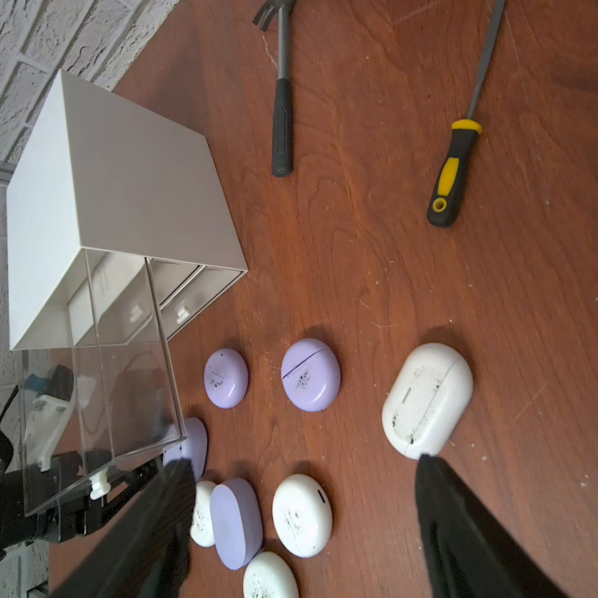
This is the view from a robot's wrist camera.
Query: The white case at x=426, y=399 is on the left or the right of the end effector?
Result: Should be right.
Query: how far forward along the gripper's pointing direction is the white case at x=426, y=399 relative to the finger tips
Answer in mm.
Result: 92 millimeters in the pointing direction.
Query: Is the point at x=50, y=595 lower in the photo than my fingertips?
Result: Yes.
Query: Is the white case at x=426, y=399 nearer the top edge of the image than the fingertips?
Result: Yes.
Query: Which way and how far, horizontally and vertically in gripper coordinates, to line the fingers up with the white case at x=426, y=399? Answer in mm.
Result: Shift 66 millimeters right and 63 millimeters down.
